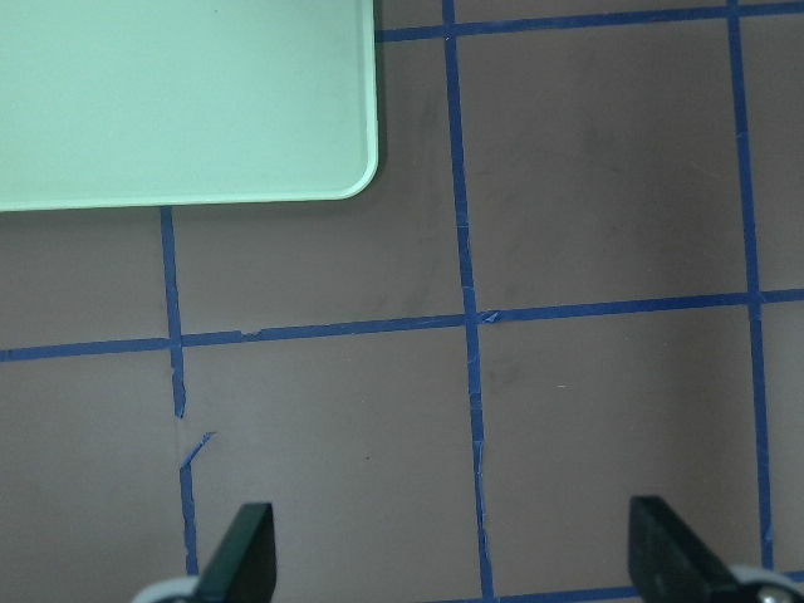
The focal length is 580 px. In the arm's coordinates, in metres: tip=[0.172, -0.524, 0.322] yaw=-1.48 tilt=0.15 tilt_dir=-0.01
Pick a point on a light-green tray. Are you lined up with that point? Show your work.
Light-green tray: at (138, 101)
Spot straight below the gripper: (417, 392)
Offset right in the picture ≈ -0.223 m
Offset up in the picture ≈ 0.243 m
Picture right, in the arm's axes = (cos(yaw), sin(yaw)) = (cos(-1.48), sin(-1.48)) = (0.091, -0.996)
Picture up, in the arm's axes = (-sin(yaw), cos(yaw)) = (0.996, 0.091)
Move = offset right × picture right + offset up × picture up = -0.223 × (0.091, -0.996) + 0.243 × (0.996, 0.091) = (0.222, 0.244) m
Target = tip + move = (0.172, -0.524) + (0.222, 0.244) = (0.394, -0.280) m
Length of the move = √(0.222² + 0.244²) = 0.330 m
Lined up (within 0.02 m)? 0.330 ≥ 0.02, so no
